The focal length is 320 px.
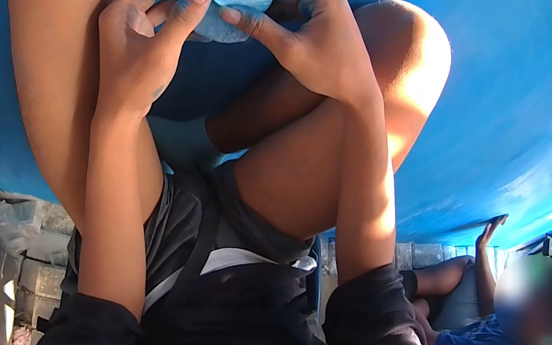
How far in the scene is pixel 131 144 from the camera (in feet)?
0.823

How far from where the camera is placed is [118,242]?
0.898 feet

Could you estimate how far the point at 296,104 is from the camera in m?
0.388

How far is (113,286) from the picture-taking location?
281 mm

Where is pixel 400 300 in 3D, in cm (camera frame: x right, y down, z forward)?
(14.9, 13.7, 32.1)

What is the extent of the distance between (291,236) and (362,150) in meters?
0.182

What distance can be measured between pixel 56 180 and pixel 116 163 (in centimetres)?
8.4

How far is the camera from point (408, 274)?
120.3 cm

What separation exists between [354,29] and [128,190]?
239mm

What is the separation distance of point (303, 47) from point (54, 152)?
0.236 metres

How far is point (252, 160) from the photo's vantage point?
419mm

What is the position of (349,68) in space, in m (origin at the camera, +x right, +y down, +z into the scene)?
(0.060, -0.077, 0.232)

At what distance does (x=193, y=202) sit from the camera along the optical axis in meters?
0.401

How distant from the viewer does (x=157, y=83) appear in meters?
0.209

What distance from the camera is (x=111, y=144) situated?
0.229 meters

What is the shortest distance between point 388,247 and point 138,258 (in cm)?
27.6

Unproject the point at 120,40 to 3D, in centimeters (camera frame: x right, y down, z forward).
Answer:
(-10.7, -9.9, 19.9)
